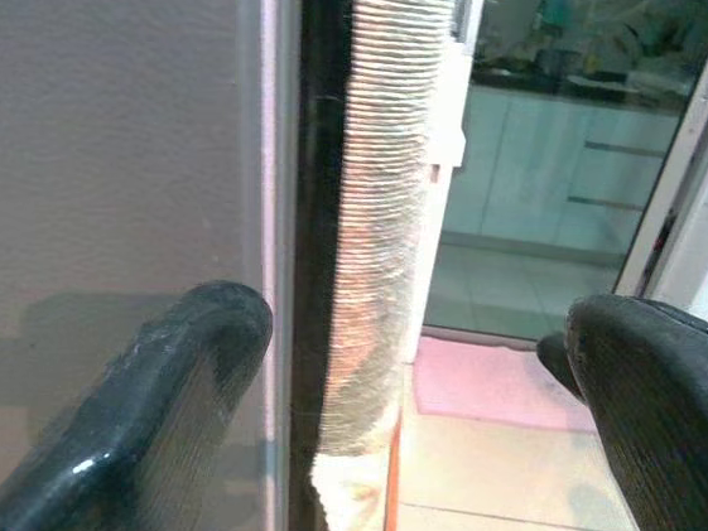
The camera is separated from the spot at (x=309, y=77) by 11.4 cm.
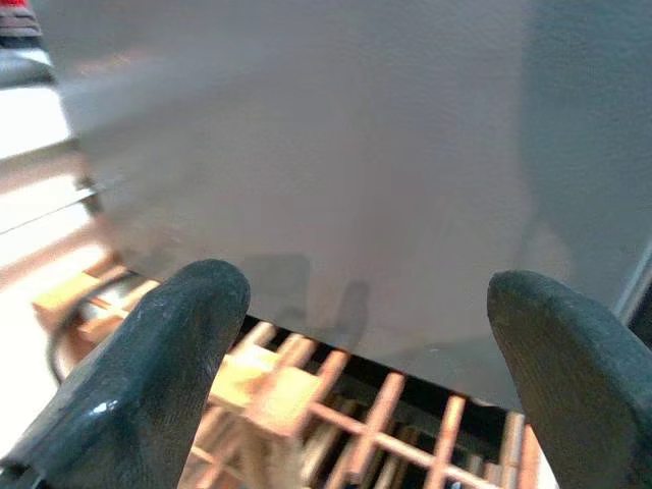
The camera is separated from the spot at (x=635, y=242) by 18.1 cm.
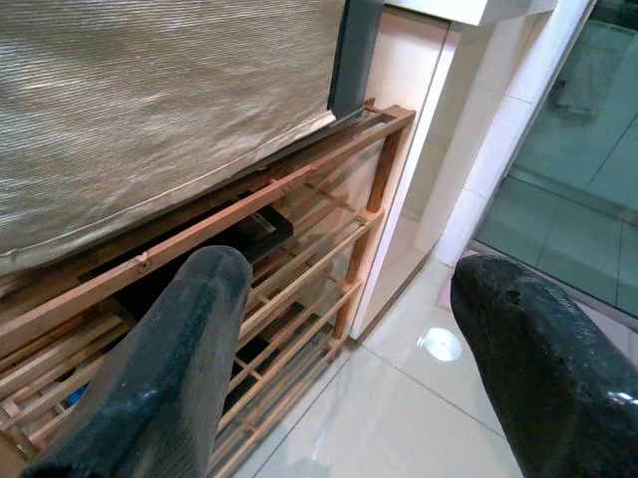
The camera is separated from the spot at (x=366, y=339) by 102.9 cm.
